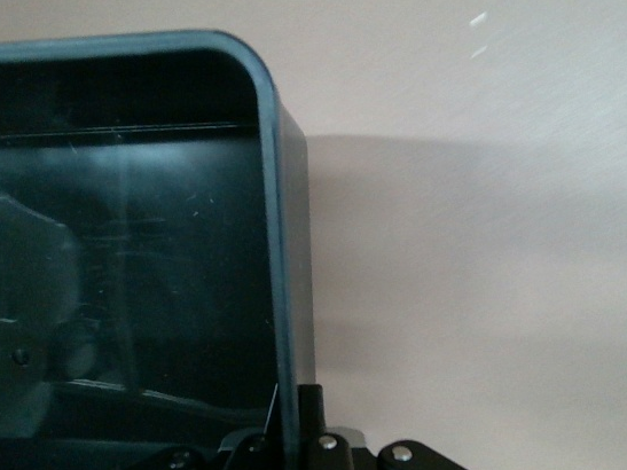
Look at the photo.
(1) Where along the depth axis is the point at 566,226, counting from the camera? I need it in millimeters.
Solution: 221 mm.
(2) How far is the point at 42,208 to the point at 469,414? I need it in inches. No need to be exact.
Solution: 10 in.
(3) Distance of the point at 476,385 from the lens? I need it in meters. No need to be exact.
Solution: 0.24 m.
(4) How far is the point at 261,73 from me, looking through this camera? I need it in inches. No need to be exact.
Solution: 3 in.
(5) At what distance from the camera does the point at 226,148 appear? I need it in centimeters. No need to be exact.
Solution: 20 cm.
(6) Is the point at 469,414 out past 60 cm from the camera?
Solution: No.
